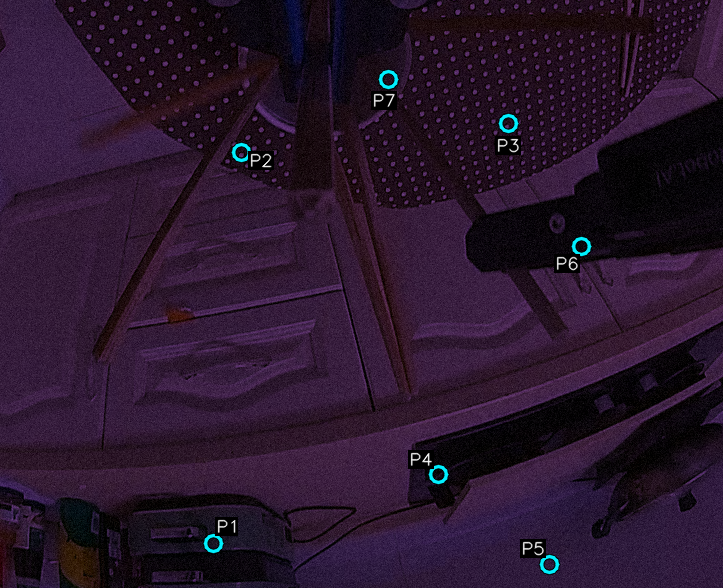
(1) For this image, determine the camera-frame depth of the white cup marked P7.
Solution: 21.1 centimeters
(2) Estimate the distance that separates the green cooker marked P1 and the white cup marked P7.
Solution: 70.1 centimeters
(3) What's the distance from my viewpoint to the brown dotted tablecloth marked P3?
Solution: 37.8 centimeters
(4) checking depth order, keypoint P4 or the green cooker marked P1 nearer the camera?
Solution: The green cooker marked P1
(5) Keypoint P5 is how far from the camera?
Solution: 95.8 centimeters
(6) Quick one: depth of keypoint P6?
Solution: 11.5 centimeters
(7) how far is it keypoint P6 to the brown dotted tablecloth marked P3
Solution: 30.1 centimeters
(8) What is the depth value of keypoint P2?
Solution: 34.5 centimeters
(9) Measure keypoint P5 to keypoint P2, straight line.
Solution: 111.5 centimeters
